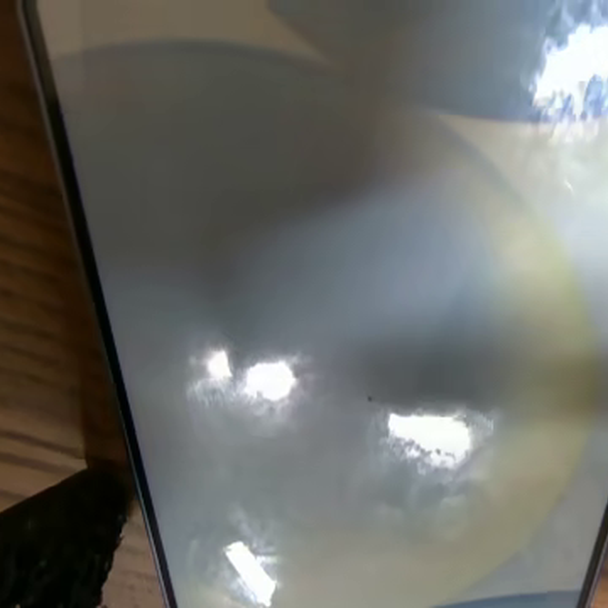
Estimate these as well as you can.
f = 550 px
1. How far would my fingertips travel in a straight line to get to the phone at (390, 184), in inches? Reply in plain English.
The phone at (390, 184) is located 2.3 inches from the end effector's fingertips.
